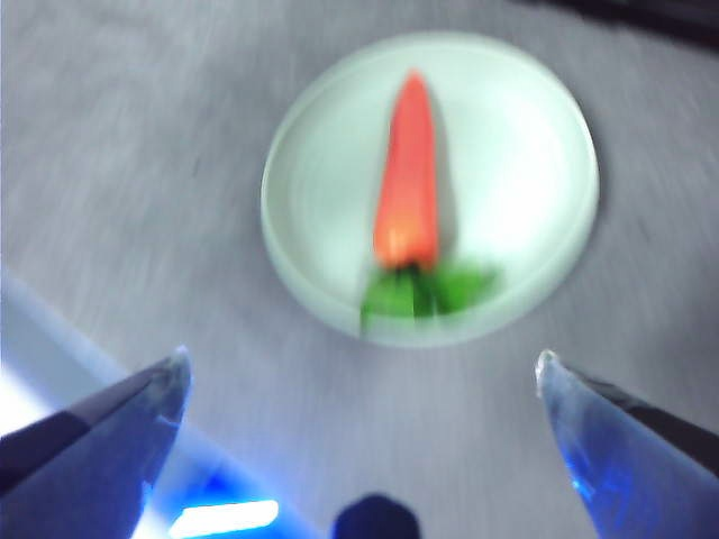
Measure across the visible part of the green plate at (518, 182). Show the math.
Actual size ≈ 20.1 cm
Edges: (262, 189), (598, 189)
Apparent size = 598 - 262 = 336 px
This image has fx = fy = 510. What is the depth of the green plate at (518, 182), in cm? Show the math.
Depth = focal length · actual size / apparent size = 510 · 20.1 / 336 = 30.5 cm
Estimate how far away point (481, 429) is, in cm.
28.1
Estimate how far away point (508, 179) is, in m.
0.315
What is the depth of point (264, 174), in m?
0.333
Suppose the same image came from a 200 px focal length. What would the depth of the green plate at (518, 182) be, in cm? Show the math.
Depth = focal length · actual size / apparent size = 200 · 20.1 / 336 = 12.0 cm
